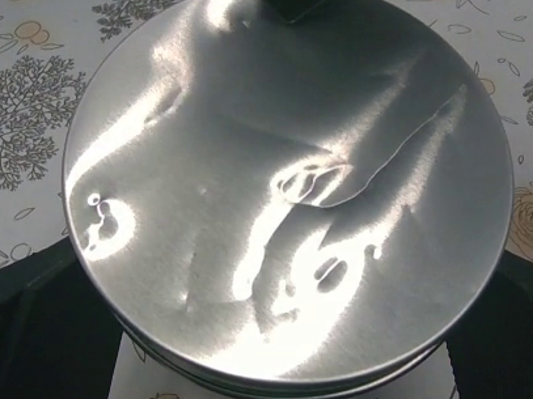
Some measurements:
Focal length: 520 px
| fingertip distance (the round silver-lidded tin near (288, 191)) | 6.1 centimeters |
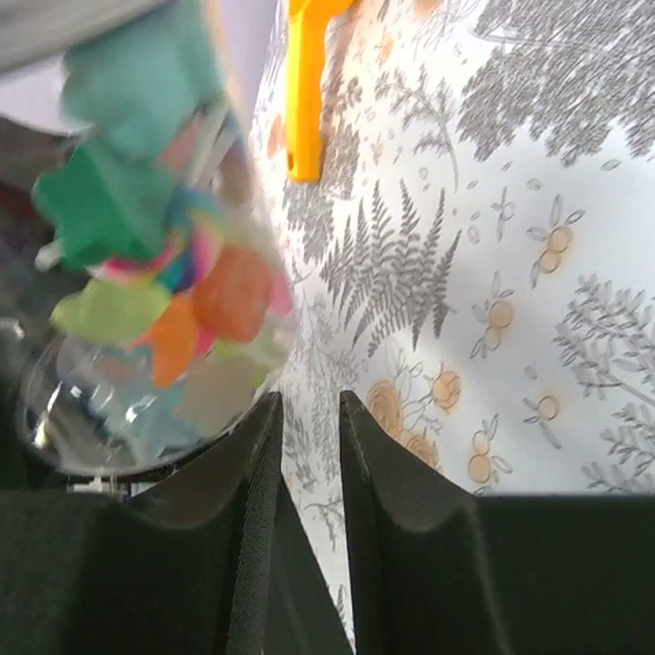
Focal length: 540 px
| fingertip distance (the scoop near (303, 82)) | 30.4 centimeters |
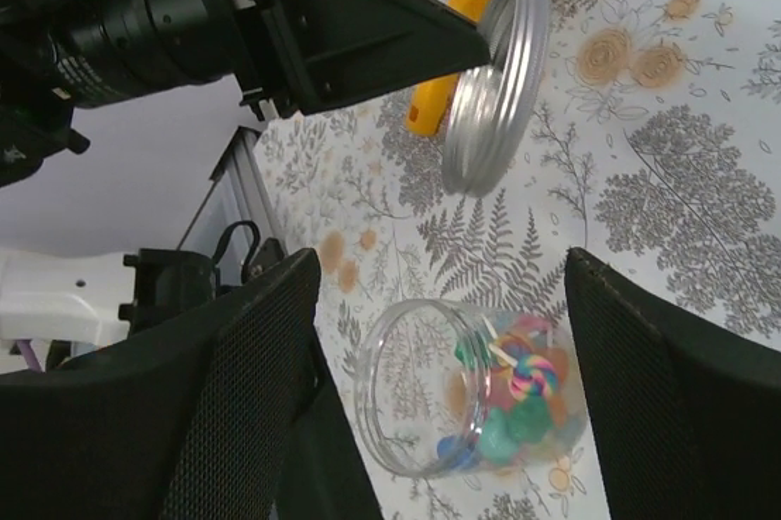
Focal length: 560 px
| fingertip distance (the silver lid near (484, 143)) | 5.6 centimeters |
